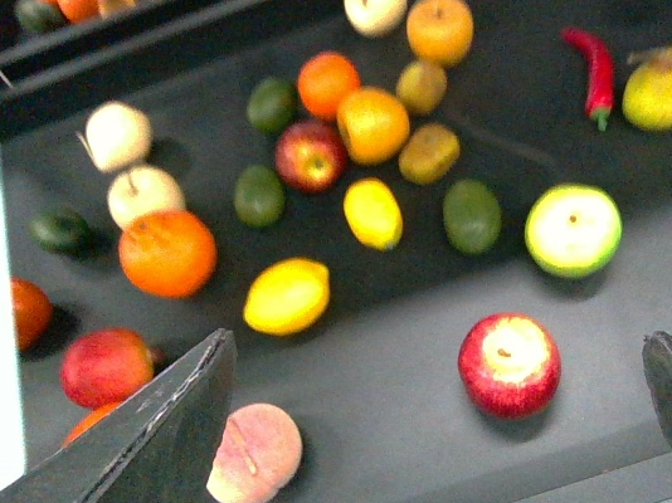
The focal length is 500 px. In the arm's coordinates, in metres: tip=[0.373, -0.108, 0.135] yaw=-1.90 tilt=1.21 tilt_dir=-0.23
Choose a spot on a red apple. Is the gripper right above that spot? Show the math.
Red apple: at (509, 364)
Spot straight below the gripper: below the picture
Error right in the picture ≈ 0.010 m
Error up in the picture ≈ 0.130 m
Picture right, in the arm's axes = (cos(yaw), sin(yaw)) = (cos(-1.90), sin(-1.90)) = (-0.323, -0.946)
Picture up, in the arm's axes = (-sin(yaw), cos(yaw)) = (0.946, -0.323)
Move = error right × picture right + error up × picture up = 0.010 × (-0.323, -0.946) + 0.130 × (0.946, -0.323) = (0.120, -0.051) m
Target = tip + move = (0.373, -0.108) + (0.120, -0.051) = (0.493, -0.159) m
Distance to move = √(0.120² + (-0.051)²) = 0.130 m
Lined up (within 0.02 m)? 0.130 ≥ 0.02, so no
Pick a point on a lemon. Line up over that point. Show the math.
Lemon: at (373, 213)
Spot straight below the gripper: below the picture
Error right in the picture ≈ -0.110 m
Error up in the picture ≈ 0.315 m
Picture right, in the arm's axes = (cos(yaw), sin(yaw)) = (cos(-1.90), sin(-1.90)) = (-0.323, -0.946)
Picture up, in the arm's axes = (-sin(yaw), cos(yaw)) = (0.946, -0.323)
Move = error right × picture right + error up × picture up = -0.110 × (-0.323, -0.946) + 0.315 × (0.946, -0.323) = (0.334, 0.002) m
Target = tip + move = (0.373, -0.108) + (0.334, 0.002) = (0.707, -0.106) m
Distance to move = √(0.334² + 0.002²) = 0.334 m
Lined up to begin with (within 0.02 m)? 0.334 ≥ 0.02, so no
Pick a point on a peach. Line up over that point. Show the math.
Peach: at (253, 455)
Spot straight below the gripper: below the picture
Error right in the picture ≈ -0.207 m
Error up in the picture ≈ 0.072 m
Picture right, in the arm's axes = (cos(yaw), sin(yaw)) = (cos(-1.90), sin(-1.90)) = (-0.323, -0.946)
Picture up, in the arm's axes = (-sin(yaw), cos(yaw)) = (0.946, -0.323)
Move = error right × picture right + error up × picture up = -0.207 × (-0.323, -0.946) + 0.072 × (0.946, -0.323) = (0.135, 0.173) m
Target = tip + move = (0.373, -0.108) + (0.135, 0.173) = (0.508, 0.065) m
Distance to move = √(0.135² + 0.173²) = 0.219 m
Lined up to begin with (within 0.02 m)? 0.219 ≥ 0.02, so no
